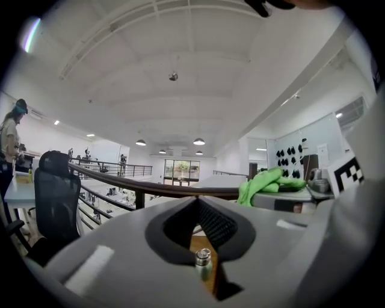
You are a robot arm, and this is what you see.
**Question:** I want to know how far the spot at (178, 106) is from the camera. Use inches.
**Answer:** 145.6

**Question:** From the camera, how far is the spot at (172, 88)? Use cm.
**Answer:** 273.9

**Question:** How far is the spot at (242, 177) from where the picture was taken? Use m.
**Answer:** 2.078

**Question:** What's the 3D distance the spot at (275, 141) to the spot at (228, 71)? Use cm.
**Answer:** 337.4

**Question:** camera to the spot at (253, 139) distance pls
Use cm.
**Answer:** 339.4

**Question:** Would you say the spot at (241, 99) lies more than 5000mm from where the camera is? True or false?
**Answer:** false

